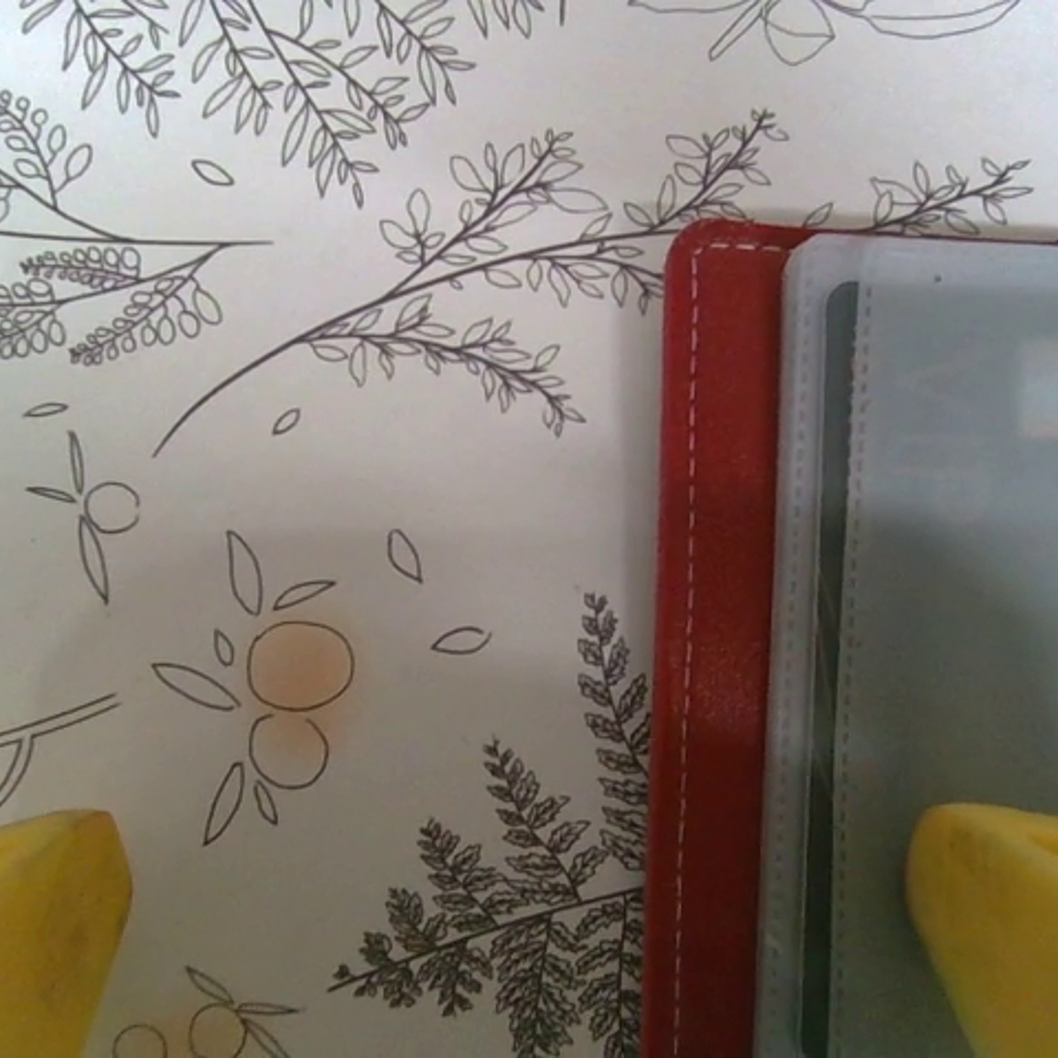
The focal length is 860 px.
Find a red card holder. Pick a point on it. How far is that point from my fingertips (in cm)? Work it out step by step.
Where the fingertips would meet: at (548, 844), depth ≈ 9.4 cm
Red card holder: at (728, 263), depth ≈ 10.1 cm
Ahead = object depth - fingertip depth = 10.1 - 9.4 = 0.7 cm
Right of the fingertips ≈ 2.1 cm
Down from the fingertips ≈ -6.6 cm
Straight-line distance = √(ahead² + right² + down²) = √(0.7² + 2.1² + (-6.6)²) = 7.0 cm
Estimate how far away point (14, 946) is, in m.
0.07
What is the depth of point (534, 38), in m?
0.11
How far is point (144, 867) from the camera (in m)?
0.10
